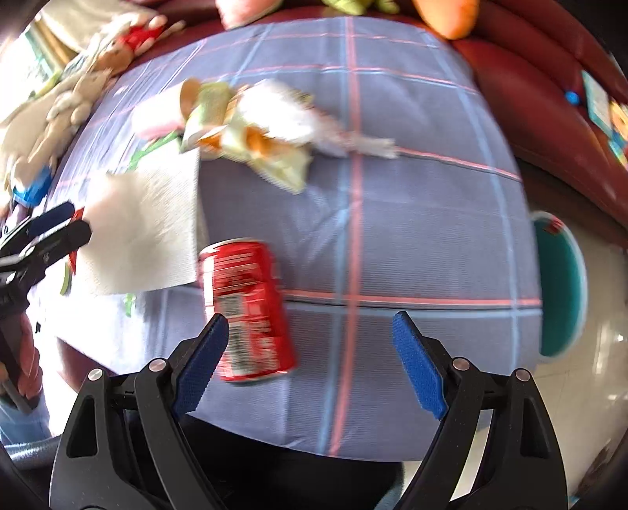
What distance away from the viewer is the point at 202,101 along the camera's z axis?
0.203 m

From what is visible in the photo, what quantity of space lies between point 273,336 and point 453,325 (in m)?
0.143

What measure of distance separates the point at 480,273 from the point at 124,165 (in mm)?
461

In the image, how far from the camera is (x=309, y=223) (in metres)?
0.205

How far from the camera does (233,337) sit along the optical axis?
0.137m

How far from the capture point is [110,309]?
201mm

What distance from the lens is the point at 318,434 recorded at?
15.6cm

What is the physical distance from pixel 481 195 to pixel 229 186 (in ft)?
0.841

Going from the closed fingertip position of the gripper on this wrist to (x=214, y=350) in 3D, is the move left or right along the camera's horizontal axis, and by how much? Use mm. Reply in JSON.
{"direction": "left", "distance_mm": 43}

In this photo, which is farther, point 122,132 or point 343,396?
point 122,132

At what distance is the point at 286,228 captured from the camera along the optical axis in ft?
0.675

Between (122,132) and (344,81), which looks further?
(122,132)

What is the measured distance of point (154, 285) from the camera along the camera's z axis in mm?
166

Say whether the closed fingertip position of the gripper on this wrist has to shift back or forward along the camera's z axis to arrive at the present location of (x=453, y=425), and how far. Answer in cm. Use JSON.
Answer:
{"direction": "back", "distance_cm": 8.6}

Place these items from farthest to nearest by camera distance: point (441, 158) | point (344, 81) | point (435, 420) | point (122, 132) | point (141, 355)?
point (122, 132), point (344, 81), point (441, 158), point (141, 355), point (435, 420)

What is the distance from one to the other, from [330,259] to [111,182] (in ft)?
0.785

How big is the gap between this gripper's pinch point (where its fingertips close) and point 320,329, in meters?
0.056

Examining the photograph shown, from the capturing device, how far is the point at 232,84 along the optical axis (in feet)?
0.921

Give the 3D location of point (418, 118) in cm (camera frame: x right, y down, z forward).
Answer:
(12.7, -15.7, 23.0)

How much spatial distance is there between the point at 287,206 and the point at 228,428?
0.209m

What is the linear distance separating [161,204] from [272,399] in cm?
19.5

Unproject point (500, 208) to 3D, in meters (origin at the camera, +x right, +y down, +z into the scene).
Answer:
(0.198, -0.046, 0.191)

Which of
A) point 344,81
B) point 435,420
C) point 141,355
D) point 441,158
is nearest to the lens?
point 435,420

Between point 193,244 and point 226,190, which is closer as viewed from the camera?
point 193,244

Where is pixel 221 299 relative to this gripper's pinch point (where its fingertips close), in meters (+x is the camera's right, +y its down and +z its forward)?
(-0.057, -0.007, 0.014)

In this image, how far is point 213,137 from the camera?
0.189 m

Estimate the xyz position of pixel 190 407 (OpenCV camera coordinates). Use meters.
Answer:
(-0.042, 0.054, 0.064)
